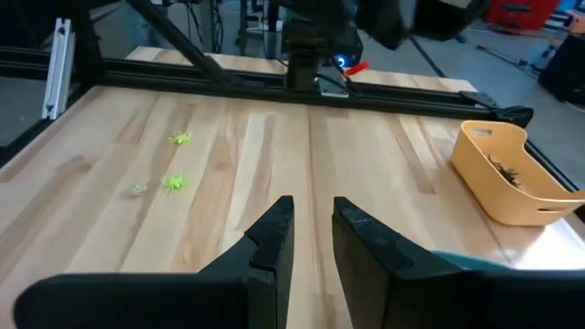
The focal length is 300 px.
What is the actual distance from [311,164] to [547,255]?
292 mm

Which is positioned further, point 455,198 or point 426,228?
point 455,198

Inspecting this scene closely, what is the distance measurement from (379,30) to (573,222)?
42.2cm

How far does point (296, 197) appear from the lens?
1.185 feet

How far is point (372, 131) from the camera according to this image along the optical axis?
0.49 m

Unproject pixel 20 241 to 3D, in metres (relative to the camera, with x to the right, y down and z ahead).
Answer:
(-0.256, 0.076, 0.279)

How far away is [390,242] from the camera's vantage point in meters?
0.07

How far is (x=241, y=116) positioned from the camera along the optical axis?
1.586ft

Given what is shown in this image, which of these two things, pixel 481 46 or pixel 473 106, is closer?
pixel 473 106

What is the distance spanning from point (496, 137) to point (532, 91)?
324.7cm

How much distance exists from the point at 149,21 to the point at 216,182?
29.3 centimetres

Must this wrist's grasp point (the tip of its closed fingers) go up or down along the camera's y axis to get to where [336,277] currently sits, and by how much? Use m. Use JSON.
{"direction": "down", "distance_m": 0.093}

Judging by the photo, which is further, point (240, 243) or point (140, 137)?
point (140, 137)

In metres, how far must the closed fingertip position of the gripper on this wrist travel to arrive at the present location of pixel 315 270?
0.20

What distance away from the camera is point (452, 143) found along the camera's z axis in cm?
48.9

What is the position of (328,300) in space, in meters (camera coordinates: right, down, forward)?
(0.034, 0.125, 0.268)

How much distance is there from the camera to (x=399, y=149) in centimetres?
46.0

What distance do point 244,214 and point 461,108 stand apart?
0.46m

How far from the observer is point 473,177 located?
391 millimetres

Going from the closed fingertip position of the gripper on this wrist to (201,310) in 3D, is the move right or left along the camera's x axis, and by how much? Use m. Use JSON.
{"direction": "left", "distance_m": 0.022}

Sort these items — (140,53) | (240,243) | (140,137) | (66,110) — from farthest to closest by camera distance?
(140,53) → (66,110) → (140,137) → (240,243)

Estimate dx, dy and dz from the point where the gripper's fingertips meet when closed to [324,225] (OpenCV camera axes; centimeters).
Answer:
(2.8, 5.2, 22.5)

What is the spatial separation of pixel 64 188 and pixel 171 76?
0.929ft

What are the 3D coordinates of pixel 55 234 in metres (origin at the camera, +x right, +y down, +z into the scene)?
(-0.231, 0.071, 0.289)

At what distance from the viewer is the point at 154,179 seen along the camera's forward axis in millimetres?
359

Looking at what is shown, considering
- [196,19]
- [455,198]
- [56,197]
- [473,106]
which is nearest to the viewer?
[56,197]

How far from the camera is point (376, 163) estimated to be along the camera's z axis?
428 mm
